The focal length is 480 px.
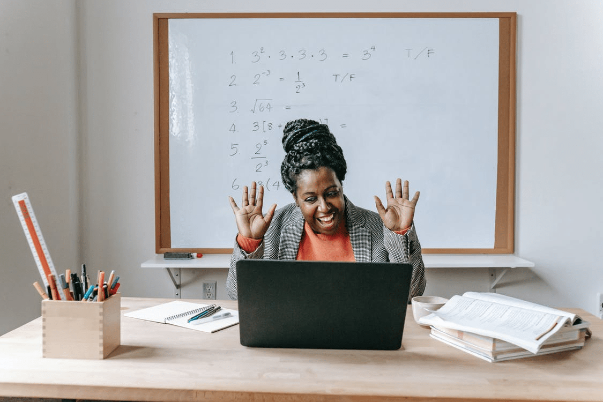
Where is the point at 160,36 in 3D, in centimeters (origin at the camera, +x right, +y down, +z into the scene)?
(-76, -89, 260)

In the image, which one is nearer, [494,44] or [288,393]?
[288,393]

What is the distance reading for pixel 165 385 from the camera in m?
0.85

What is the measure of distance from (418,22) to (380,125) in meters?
0.58

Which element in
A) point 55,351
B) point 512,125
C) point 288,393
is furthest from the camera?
point 512,125

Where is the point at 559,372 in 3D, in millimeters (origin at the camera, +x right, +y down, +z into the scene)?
(490, 326, 921)

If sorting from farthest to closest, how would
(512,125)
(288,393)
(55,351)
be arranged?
(512,125) → (55,351) → (288,393)

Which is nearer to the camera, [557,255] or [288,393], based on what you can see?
[288,393]

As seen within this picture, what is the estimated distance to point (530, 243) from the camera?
2.62 metres

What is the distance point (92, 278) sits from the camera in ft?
8.77

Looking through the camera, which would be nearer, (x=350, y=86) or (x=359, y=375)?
(x=359, y=375)

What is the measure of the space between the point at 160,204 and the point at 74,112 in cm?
66

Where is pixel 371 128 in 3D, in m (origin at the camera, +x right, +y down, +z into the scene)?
(0.37, -0.39, 2.61)

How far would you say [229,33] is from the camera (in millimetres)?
2598

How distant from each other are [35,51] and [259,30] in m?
1.09

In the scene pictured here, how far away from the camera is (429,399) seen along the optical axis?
81 cm

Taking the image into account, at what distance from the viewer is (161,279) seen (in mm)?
2686

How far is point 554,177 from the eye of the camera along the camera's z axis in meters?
2.60

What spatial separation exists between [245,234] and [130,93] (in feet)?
4.44

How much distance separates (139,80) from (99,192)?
2.14ft

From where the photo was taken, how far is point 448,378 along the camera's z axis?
0.89 metres

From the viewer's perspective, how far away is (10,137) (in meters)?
2.12

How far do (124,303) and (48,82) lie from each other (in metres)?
1.44
